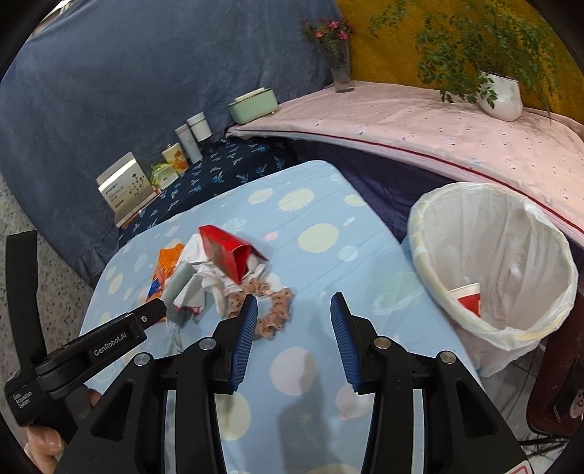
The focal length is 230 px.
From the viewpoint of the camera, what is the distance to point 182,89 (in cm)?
72.2

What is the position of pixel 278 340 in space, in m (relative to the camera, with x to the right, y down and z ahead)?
(-0.015, 0.095, 0.213)

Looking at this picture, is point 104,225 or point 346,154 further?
point 104,225

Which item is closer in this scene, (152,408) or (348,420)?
(152,408)

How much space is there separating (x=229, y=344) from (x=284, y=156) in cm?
82.1

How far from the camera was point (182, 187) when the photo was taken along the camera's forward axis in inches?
28.69

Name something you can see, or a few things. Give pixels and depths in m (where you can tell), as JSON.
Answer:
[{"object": "white-lined bin", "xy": [511, 321]}, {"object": "brown scrunchie", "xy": [274, 310], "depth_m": 0.221}]

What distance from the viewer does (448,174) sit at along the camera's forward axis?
301 millimetres

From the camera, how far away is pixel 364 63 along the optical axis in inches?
32.67

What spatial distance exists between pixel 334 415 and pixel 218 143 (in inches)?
43.28

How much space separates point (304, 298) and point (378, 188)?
0.55 metres

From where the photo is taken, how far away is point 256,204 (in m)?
0.40

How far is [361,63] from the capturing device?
0.84 meters

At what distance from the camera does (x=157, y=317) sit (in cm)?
16.3

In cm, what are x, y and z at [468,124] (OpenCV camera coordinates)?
(42.2, -29.3, 36.4)

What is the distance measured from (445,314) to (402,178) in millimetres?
490

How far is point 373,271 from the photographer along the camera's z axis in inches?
9.22

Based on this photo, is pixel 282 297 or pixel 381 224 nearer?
pixel 282 297
